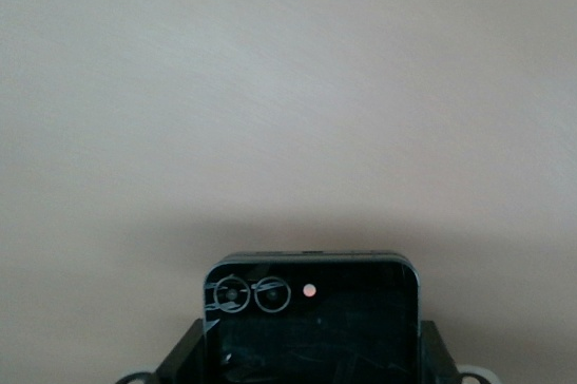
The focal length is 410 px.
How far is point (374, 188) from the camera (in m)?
0.218
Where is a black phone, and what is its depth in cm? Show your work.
Position in the image: (312, 331)
Edges: (206, 340), (419, 340)
Size in pixels = 419 − 206 = 213 px
Real size ≈ 7.1 cm
Distance from the camera = focal length × real size / size in pixels = 410 × 7.1 / 213 = 13.7 cm
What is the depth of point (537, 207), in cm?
22.6
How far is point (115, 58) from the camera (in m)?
0.203
